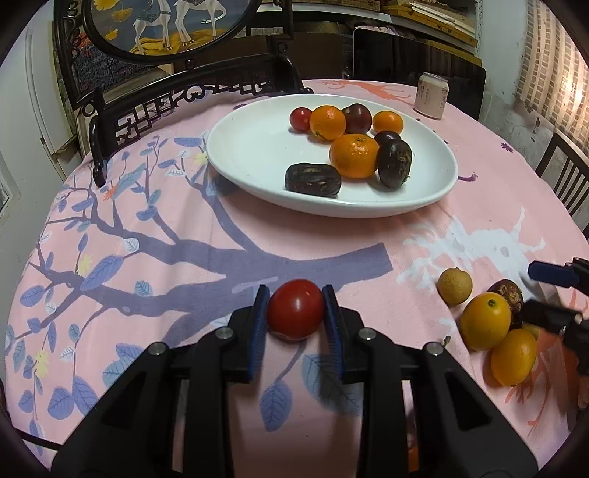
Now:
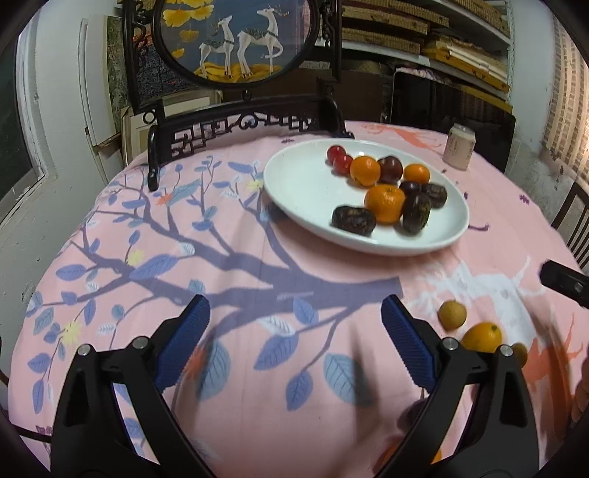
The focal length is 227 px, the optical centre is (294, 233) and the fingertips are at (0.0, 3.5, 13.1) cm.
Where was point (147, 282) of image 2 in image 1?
[96, 293]
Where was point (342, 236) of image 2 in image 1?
[305, 201]
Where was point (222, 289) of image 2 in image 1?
[168, 289]
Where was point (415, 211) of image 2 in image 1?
[393, 162]
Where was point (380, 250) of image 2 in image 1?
[356, 212]
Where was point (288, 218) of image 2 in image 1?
[239, 189]
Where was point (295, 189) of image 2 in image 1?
[246, 155]
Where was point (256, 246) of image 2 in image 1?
[203, 228]
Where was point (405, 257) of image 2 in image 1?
[389, 218]
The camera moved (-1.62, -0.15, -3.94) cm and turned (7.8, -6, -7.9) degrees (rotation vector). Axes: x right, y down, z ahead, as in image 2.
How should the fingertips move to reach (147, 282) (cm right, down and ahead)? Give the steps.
Match in image 1: (96, 293)
Lens distortion: too large to triangulate
Depth by eye ~ 17.4 cm
Right of the camera ~ -13.6 cm
Down from the camera ~ 4.6 cm
From the fingertips = (right, down, depth) - fingertips = (-13.6, 4.6, 17.4) - (0.0, 3.5, 13.1) = (-13.6, 1.1, 4.3) cm
Between the fingers? no
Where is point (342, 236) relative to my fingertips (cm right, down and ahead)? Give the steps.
Match in image 1: (305, 201)
Lens distortion: too large to triangulate
Depth by eye ~ 16.8 cm
Right of the camera = (x - centre x) * depth / focal length = (342 - 294) * 16.8 / 227 = 3.6 cm
Down from the camera = (y - centre y) * depth / focal length = (236 - 233) * 16.8 / 227 = 0.2 cm
From the fingertips = (right, down, depth) - fingertips = (3.6, 0.2, 16.8) - (0.0, 3.5, 13.1) = (3.6, -3.3, 3.7) cm
Between the fingers? no
